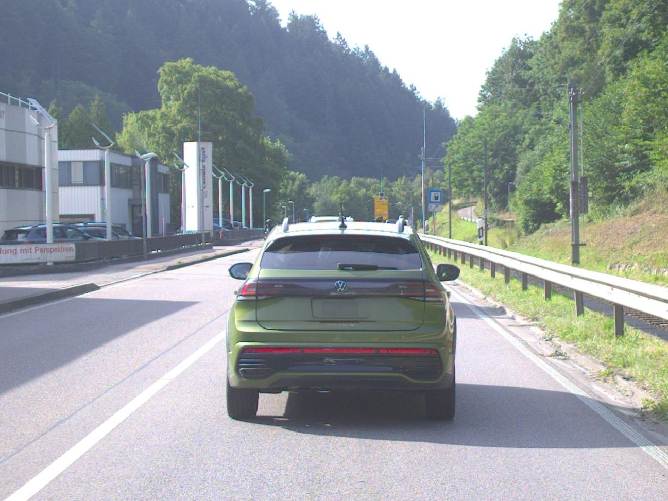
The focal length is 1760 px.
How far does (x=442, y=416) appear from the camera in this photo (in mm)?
12631

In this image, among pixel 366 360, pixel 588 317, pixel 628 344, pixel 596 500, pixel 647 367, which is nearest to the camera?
pixel 596 500

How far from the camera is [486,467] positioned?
1107 cm

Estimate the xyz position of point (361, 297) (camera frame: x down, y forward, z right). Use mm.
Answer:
(318, 12011, 190)

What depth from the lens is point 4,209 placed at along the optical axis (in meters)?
76.4

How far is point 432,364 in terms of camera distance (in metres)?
12.3

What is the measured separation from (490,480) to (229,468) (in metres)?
1.62

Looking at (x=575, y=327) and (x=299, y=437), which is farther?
(x=575, y=327)

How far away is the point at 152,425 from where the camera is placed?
42.7 ft

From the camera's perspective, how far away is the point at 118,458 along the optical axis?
36.8ft

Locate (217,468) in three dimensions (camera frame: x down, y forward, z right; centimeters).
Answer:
(133, 1089, -72)

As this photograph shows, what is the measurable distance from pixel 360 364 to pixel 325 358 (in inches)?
11.2

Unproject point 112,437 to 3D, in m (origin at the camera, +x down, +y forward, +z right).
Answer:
(1.28, 12.19, -1.53)

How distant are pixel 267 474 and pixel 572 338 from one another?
11441mm

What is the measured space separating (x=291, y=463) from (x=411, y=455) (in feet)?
2.65

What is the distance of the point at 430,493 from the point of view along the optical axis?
9887mm

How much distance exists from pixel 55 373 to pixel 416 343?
5.97 metres

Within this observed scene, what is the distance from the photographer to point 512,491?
997 cm

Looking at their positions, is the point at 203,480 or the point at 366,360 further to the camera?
the point at 366,360

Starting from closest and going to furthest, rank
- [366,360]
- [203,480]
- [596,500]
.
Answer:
[596,500] → [203,480] → [366,360]

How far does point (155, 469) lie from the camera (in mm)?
10770

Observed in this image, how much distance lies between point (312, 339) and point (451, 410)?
3.56 ft

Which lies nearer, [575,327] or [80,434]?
[80,434]
